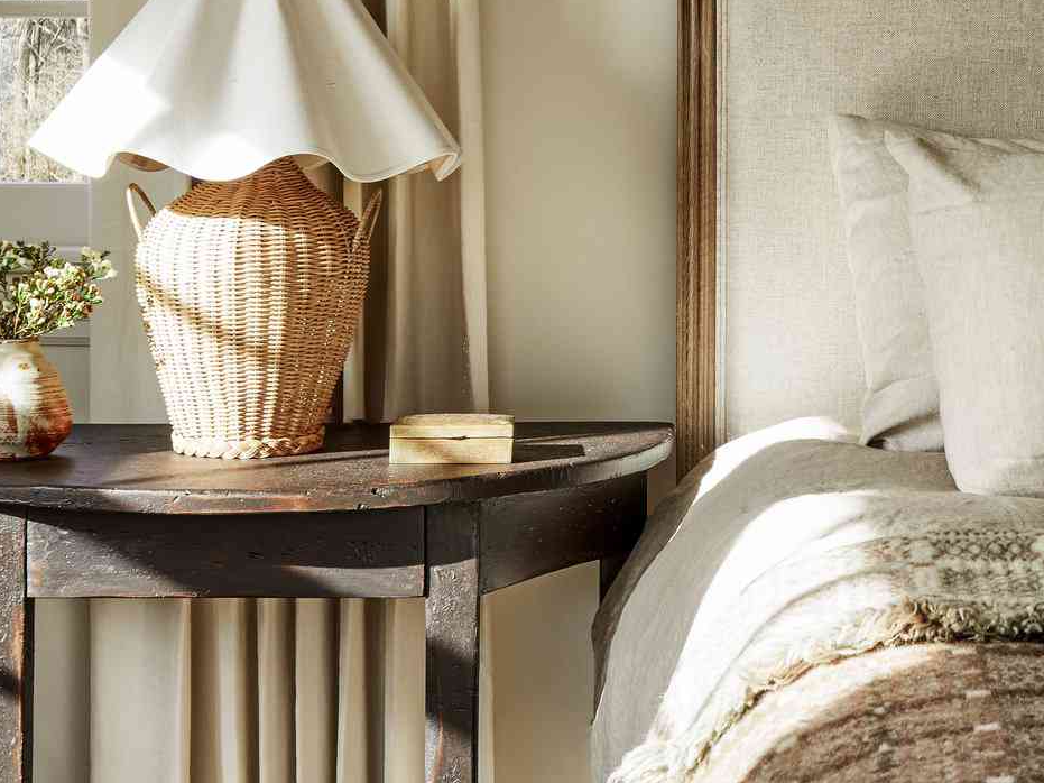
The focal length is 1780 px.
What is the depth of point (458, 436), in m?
1.870
